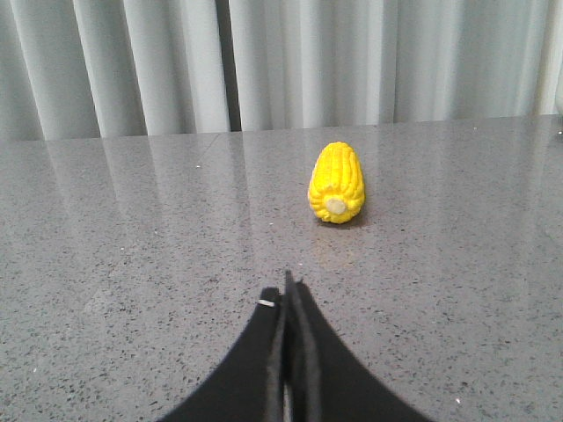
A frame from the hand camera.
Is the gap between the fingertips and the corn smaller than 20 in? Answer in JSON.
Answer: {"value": true}
